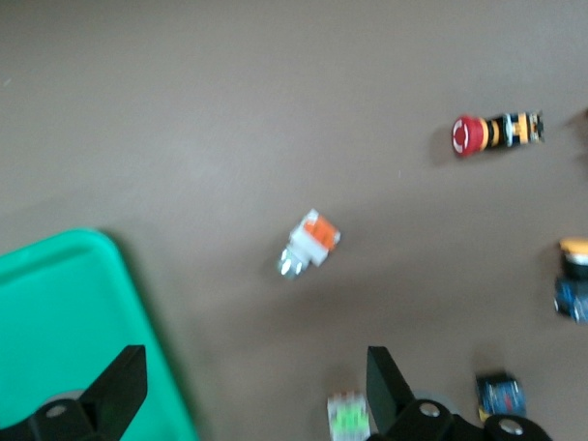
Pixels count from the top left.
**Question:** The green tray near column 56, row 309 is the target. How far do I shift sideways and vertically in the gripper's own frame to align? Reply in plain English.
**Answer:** Go 214 mm to the left and 52 mm down.

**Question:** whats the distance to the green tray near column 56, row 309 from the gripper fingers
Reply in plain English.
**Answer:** 299 mm in a straight line.

